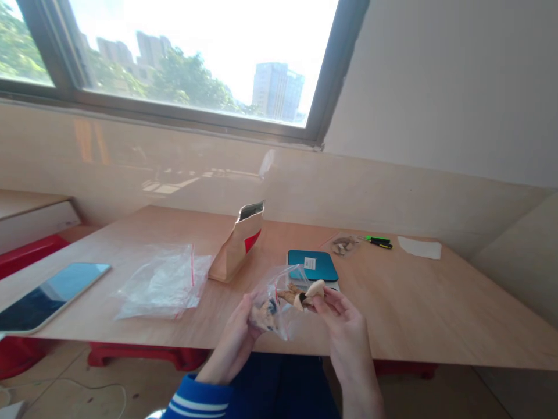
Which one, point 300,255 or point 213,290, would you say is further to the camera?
point 300,255

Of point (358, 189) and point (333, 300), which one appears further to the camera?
point (358, 189)

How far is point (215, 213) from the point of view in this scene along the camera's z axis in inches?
31.21

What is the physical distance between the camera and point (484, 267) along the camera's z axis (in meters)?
0.77

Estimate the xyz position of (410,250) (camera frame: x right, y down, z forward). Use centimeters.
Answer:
(48.7, 20.3, 65.1)

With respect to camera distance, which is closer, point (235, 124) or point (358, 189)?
point (235, 124)

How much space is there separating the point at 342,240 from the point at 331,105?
570mm

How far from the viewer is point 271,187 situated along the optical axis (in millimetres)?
786

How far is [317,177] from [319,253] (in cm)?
36.8

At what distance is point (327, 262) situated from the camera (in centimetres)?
51.1

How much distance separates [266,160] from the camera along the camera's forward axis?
137.3 centimetres

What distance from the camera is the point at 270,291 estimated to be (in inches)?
11.14

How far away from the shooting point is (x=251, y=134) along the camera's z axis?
23.50 inches

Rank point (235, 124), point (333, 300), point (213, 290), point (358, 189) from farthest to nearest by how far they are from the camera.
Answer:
point (358, 189)
point (235, 124)
point (213, 290)
point (333, 300)

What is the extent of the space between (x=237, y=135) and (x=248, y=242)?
44.8 centimetres

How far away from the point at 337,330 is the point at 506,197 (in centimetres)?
91.3

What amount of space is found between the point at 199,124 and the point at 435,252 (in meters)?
1.00

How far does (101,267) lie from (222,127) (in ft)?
1.87

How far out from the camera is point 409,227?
70.4cm

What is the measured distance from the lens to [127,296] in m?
0.36

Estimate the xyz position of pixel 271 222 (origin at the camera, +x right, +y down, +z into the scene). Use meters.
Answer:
(-0.030, 0.074, 0.772)

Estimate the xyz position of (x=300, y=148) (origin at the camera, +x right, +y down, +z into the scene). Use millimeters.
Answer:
(73, -261, 599)

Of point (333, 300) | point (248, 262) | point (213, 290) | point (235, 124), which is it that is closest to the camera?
point (333, 300)
